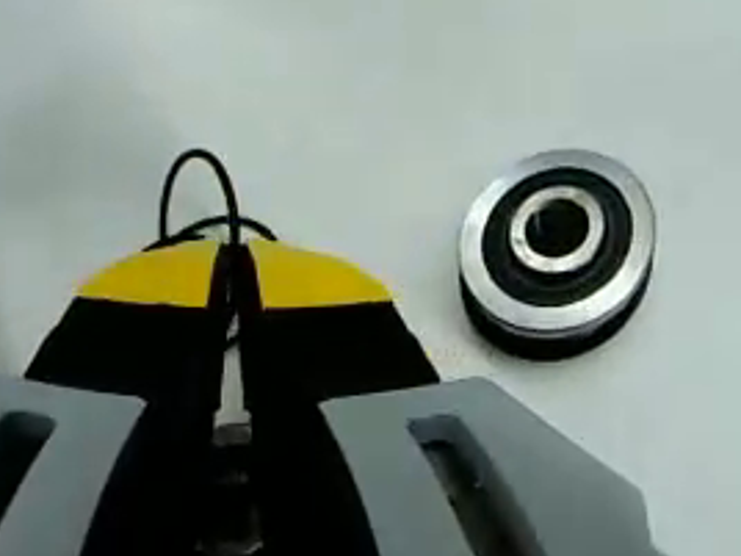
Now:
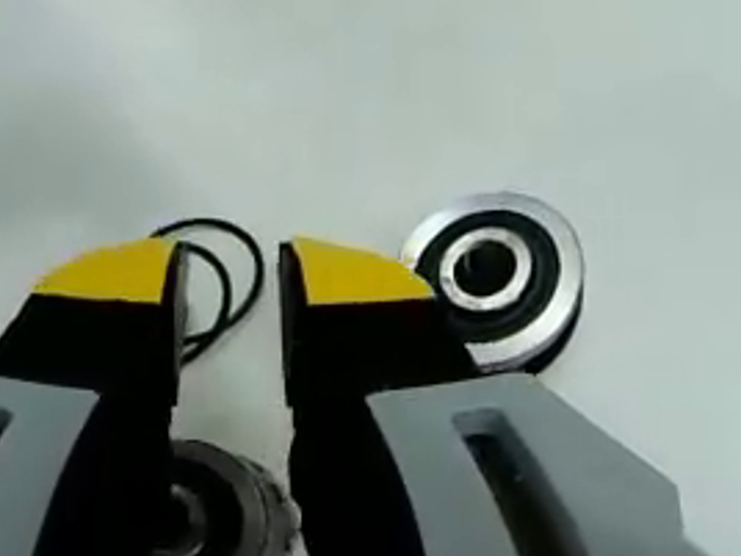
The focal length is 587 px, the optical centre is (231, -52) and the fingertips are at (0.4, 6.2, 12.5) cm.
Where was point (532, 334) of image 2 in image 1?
[605, 298]
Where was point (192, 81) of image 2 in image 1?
[220, 56]
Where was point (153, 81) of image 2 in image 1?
[181, 57]
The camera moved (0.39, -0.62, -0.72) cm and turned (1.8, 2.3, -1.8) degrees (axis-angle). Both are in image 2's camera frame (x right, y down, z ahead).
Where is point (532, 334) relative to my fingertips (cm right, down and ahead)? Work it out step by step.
In image 1: (605, 298)
Lens distortion: too large to triangulate
Depth by eye ≈ 8.6 cm
Right of the camera ≈ 5.9 cm
Down from the camera ≈ 7.6 cm
From the fingertips = (right, down, depth) - fingertips = (5.9, 7.6, 8.6) - (0.4, 6.2, 12.5) = (5.5, 1.4, -3.9) cm
Is that point where the fingertips would close? no
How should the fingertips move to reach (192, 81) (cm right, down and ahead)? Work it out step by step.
In image 1: (220, 56)
Lens distortion: too large to triangulate
Depth by eye ≈ 22.9 cm
Right of the camera = (x - centre x) * depth / focal length = (192 - 231) * 22.9 / 587 = -1.5 cm
Down from the camera = (y - centre y) * depth / focal length = (81 - (-52)) * 22.9 / 587 = 5.2 cm
From the fingertips = (right, down, depth) - fingertips = (-1.5, 5.2, 22.9) - (0.4, 6.2, 12.5) = (-1.9, -1.0, 10.4) cm
Is that point where the fingertips would close? no
